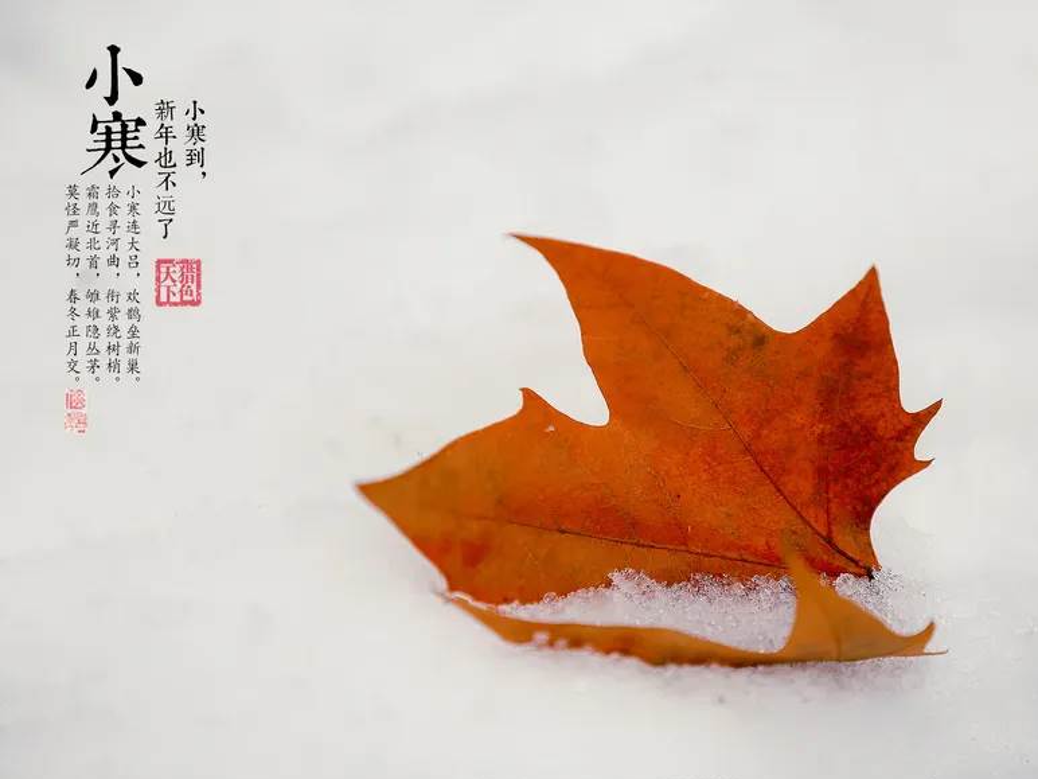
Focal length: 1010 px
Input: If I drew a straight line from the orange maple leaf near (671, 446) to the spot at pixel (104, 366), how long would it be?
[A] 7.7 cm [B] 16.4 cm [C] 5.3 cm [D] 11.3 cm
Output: B
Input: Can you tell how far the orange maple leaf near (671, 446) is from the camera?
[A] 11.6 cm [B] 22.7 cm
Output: B
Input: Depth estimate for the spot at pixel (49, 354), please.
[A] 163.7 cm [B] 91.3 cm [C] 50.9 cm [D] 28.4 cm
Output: D
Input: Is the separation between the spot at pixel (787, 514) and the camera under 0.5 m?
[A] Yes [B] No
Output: A
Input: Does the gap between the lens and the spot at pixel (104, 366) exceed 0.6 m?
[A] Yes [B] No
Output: B
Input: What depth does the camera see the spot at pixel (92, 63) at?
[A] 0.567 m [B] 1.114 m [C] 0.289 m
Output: C
